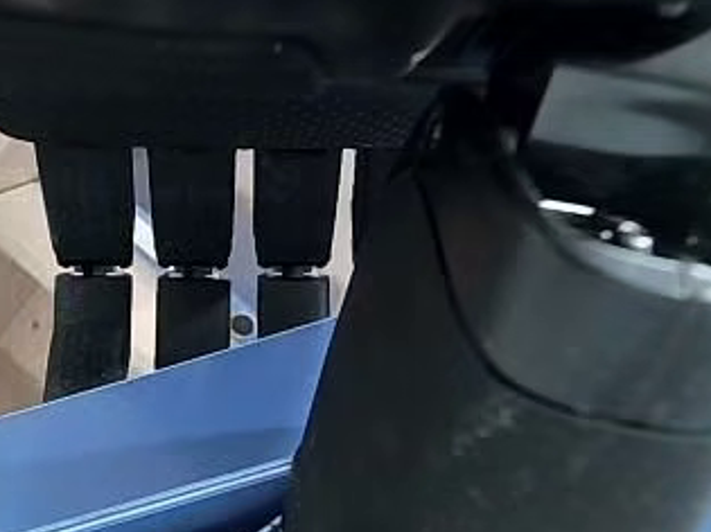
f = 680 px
(1) Estimate how far from the lens the point at <542, 433> is. Measure in centimeters. A rough figure will do.
Solution: About 6 cm
(2) Which is farther from the spot the photo was taken from, the point at <93, 269> or the point at <434, 346>?
Solution: The point at <93, 269>
(3) From where this photo was taken, how far away is the point at <102, 190>? Measure in centimeters. A rough figure will do.
Solution: About 14 cm
(4) Let me know the depth of the point at <416, 312>. Measure in centimeters. A rough figure will do.
Solution: About 7 cm
